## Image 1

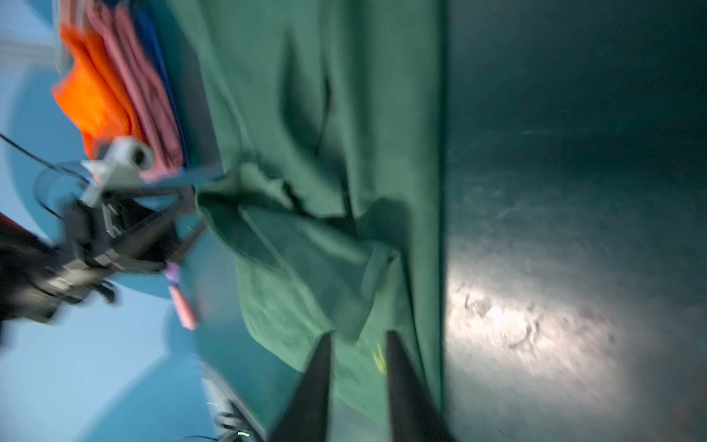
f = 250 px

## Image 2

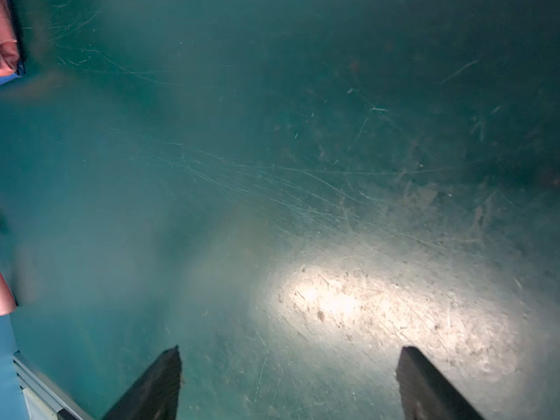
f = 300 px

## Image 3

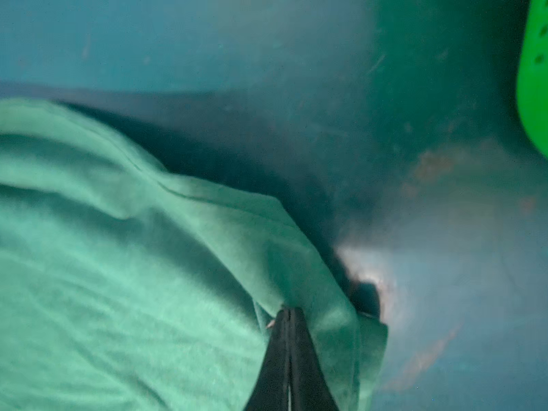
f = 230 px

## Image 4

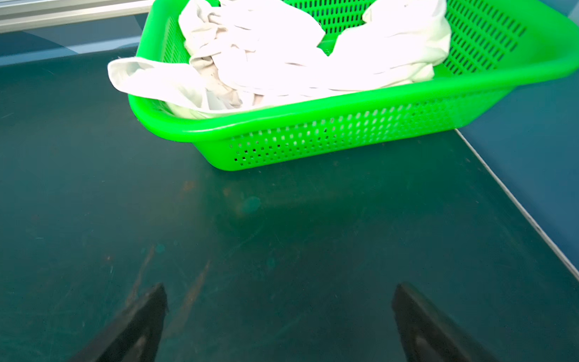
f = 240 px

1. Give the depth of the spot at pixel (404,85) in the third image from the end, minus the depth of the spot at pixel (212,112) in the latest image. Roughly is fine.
-28 millimeters
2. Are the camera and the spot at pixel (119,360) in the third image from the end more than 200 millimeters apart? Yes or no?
yes
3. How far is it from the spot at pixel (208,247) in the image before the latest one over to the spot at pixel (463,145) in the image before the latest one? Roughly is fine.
~122 millimeters
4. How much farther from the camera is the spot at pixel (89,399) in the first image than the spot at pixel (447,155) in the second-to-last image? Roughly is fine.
462 millimeters
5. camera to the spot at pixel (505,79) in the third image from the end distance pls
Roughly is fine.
~116 millimeters
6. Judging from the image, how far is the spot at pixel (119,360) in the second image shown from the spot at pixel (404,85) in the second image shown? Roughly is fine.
~390 millimeters
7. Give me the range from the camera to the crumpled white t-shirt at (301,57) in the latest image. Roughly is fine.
~294 millimeters
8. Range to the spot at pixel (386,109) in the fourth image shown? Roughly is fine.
~205 millimeters
